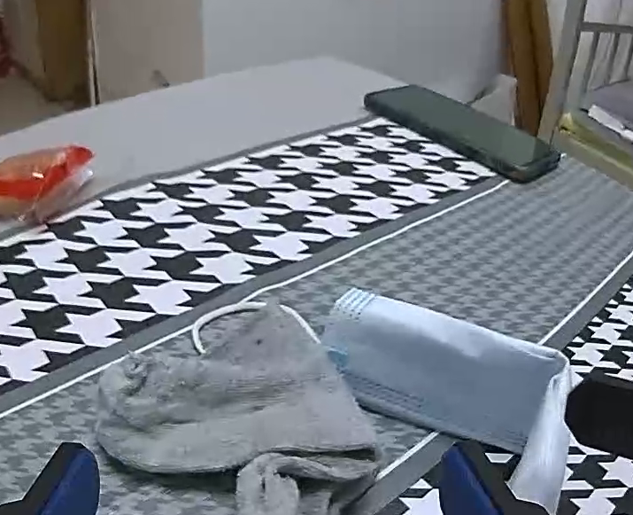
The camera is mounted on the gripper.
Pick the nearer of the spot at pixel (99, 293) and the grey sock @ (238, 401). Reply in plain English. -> The grey sock @ (238, 401) is closer.
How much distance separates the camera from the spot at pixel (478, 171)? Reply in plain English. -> About 0.385 m.
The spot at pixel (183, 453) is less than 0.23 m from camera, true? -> Yes
